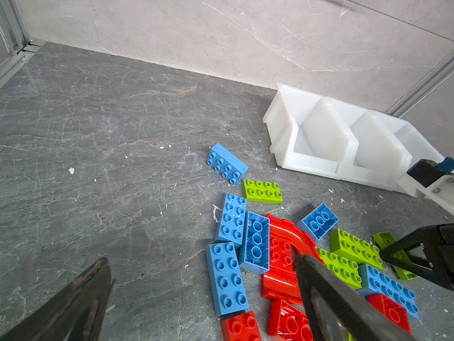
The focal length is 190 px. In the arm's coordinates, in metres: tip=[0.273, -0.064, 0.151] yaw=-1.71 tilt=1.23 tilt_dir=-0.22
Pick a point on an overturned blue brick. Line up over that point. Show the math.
Overturned blue brick: at (257, 244)
Spot straight below the gripper: (173, 315)
Gap right in the picture ≈ 0.098 m
Gap up in the picture ≈ 0.066 m
Picture right, in the arm's axes = (cos(yaw), sin(yaw)) = (cos(-1.71), sin(-1.71)) = (-0.139, -0.990)
Picture up, in the arm's axes = (-sin(yaw), cos(yaw)) = (0.990, -0.139)
Move = gap right × picture right + gap up × picture up = 0.098 × (-0.139, -0.990) + 0.066 × (0.990, -0.139) = (0.052, -0.106) m
Goal = tip + move = (0.273, -0.064) + (0.052, -0.106) = (0.325, -0.170) m
Length of the move = √(0.052² + (-0.106)²) = 0.118 m
Lined up to begin with (within 0.02 m)? 0.118 ≥ 0.02, so no
